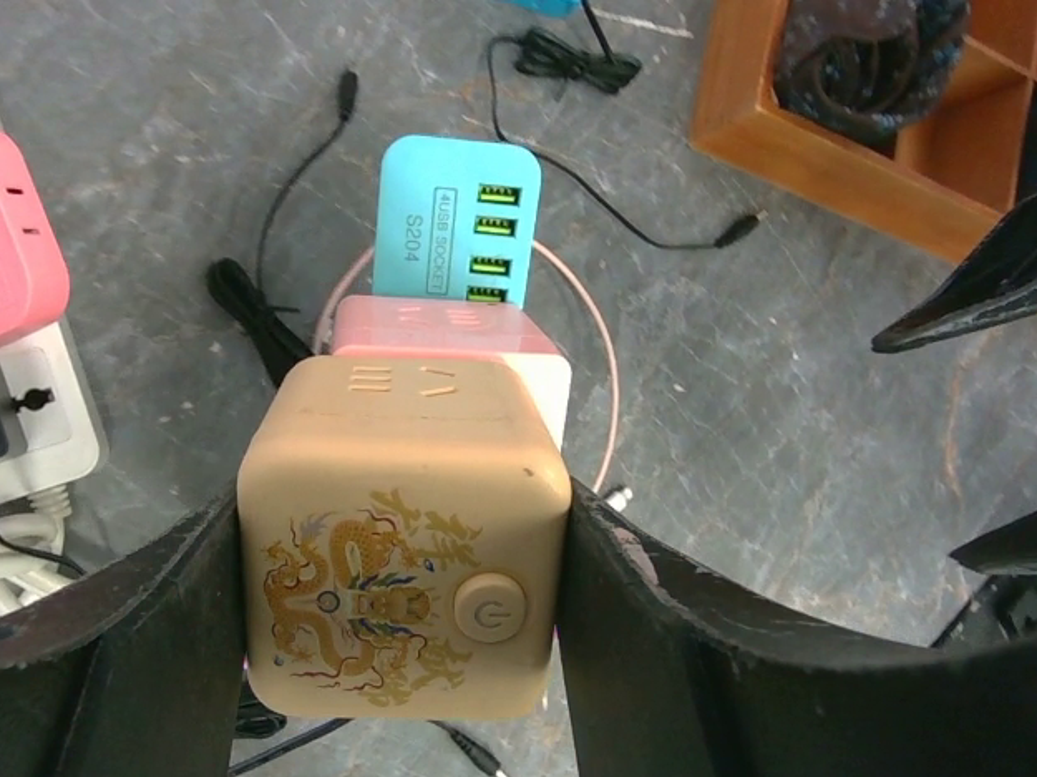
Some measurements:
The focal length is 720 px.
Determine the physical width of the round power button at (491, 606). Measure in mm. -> about 12mm
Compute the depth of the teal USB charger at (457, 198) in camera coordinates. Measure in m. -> about 0.222m
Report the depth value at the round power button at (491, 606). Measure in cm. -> about 12.1cm
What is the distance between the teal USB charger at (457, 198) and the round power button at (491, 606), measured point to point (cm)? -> about 14.0cm
